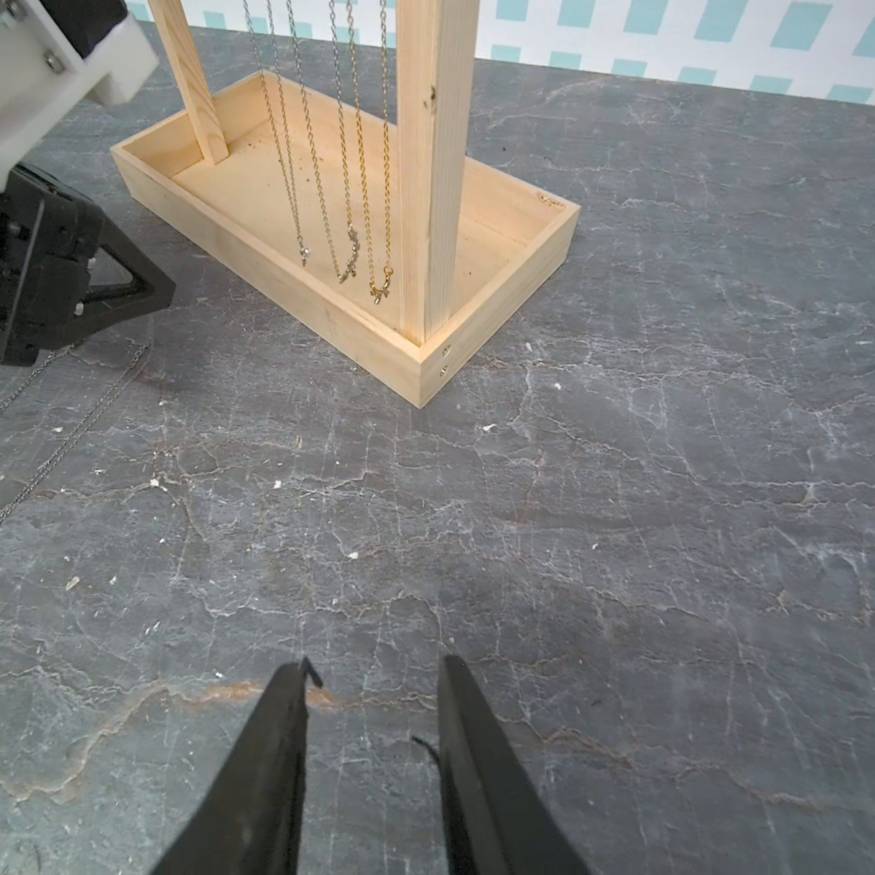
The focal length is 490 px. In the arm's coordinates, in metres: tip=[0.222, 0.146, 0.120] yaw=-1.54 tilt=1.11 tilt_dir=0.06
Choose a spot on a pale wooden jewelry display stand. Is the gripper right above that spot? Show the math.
Pale wooden jewelry display stand: pixel (485, 229)
Spot straight below the gripper: (391, 760)
Offset right in the image ~ 0.073 m
Offset up in the image ~ 0.295 m
Image right, in the arm's axes = (cos(yaw), sin(yaw)) = (cos(-1.54), sin(-1.54)) = (0.031, -1.000)
Image up, in the arm's axes = (-sin(yaw), cos(yaw)) = (1.000, 0.031)
Move = offset right * image right + offset up * image up = 0.073 * (0.031, -1.000) + 0.295 * (1.000, 0.031) = (0.297, -0.064) m
Target = tip + move = (0.222, 0.146) + (0.297, -0.064) = (0.519, 0.082) m
Distance to move = sqrt(0.297**2 + (-0.064)**2) = 0.304 m
Lined up (within 0.02 m)? 0.304 >= 0.02, so no
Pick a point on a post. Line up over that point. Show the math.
Post: pixel (437, 44)
Spot straight below the gripper: (391, 760)
Offset right in the image ~ 0.023 m
Offset up in the image ~ 0.165 m
Image right, in the arm's axes = (cos(yaw), sin(yaw)) = (cos(-1.54), sin(-1.54)) = (0.031, -1.000)
Image up, in the arm's axes = (-sin(yaw), cos(yaw)) = (1.000, 0.031)
Move = offset right * image right + offset up * image up = 0.023 * (0.031, -1.000) + 0.165 * (1.000, 0.031) = (0.166, -0.018) m
Target = tip + move = (0.222, 0.146) + (0.166, -0.018) = (0.388, 0.128) m
Distance to move = sqrt(0.166**2 + (-0.018)**2) = 0.167 m
Lined up already (within 0.02 m)? 0.167 >= 0.02, so no
